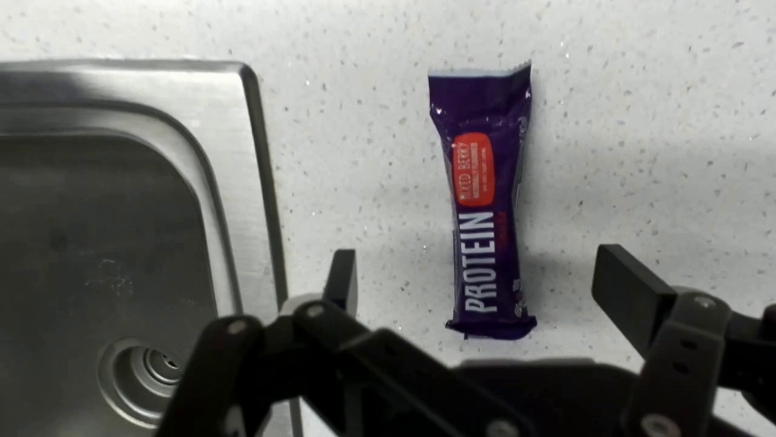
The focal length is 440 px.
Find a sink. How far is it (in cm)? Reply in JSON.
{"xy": [233, 152], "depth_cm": 24.5}
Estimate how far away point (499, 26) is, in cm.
21.1
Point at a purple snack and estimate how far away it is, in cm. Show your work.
Pixel: (487, 209)
Opposite edges: (479, 71), (491, 337)
Size in the image = √((491 − 479)² + (337 − 71)²) = 266 px
Real size ≈ 14.0 cm
Depth = focal length × real size / size in the image = 440 × 14.0 / 266 = 23.2 cm
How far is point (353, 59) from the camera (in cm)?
22.4
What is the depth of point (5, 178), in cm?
42.0
